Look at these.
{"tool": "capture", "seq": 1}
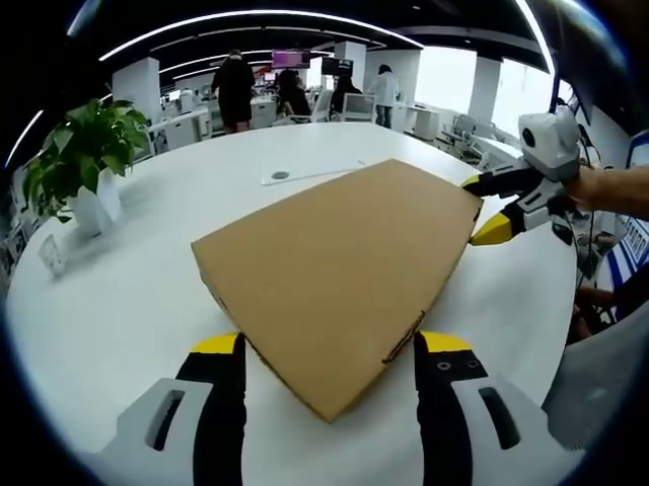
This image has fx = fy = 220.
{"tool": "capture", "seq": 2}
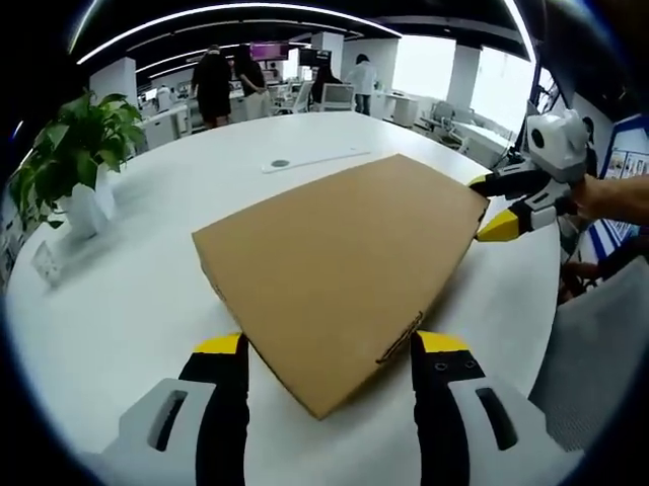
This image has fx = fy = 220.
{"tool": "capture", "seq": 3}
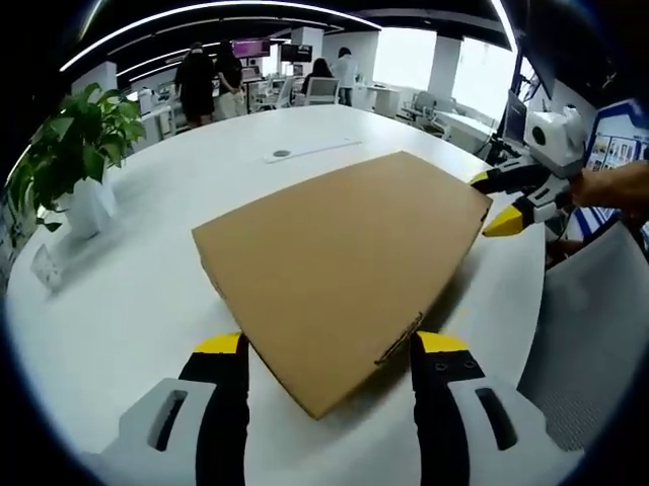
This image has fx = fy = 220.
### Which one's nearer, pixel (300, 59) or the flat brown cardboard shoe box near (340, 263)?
flat brown cardboard shoe box near (340, 263)

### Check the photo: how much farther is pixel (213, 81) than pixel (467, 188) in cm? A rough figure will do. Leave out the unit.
151

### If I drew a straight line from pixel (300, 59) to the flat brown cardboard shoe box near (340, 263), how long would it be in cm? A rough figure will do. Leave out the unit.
415

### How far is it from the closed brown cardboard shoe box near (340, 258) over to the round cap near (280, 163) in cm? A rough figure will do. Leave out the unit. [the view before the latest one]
39

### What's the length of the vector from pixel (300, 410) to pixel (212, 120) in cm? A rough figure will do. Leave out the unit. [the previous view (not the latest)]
290

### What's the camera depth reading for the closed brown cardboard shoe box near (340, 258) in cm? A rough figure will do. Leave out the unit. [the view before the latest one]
13

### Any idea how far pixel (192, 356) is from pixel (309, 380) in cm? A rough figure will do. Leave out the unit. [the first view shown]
6

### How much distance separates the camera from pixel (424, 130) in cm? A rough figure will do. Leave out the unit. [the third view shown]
372

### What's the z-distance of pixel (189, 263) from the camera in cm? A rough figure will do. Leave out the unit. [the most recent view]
23

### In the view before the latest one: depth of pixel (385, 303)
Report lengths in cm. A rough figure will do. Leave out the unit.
11

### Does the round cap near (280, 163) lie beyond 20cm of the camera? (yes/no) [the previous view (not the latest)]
Yes

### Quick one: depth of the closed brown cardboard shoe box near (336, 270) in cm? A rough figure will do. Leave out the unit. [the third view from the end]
13

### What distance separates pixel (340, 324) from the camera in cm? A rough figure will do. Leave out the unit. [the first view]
10

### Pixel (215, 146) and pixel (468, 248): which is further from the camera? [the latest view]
pixel (215, 146)

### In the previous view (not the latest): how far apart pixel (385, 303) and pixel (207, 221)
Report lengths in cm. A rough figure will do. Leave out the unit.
30

